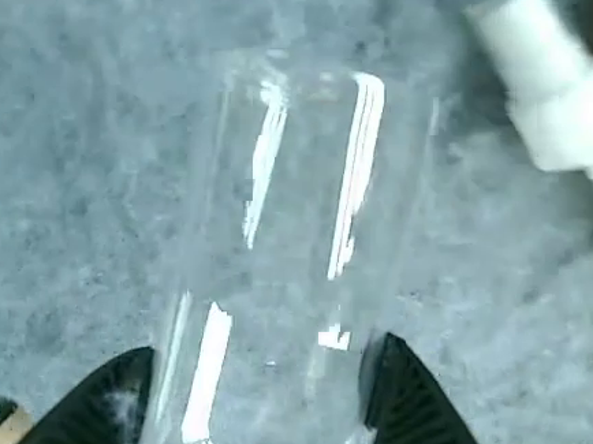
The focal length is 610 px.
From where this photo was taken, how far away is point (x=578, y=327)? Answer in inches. 7.0 inches
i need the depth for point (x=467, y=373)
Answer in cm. 18.3 centimeters
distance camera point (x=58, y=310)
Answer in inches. 6.7 inches
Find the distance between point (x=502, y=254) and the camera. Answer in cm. 17.0 centimeters
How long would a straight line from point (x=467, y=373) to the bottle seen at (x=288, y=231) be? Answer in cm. 7.4 centimeters
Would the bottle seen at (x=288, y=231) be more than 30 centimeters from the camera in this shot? no
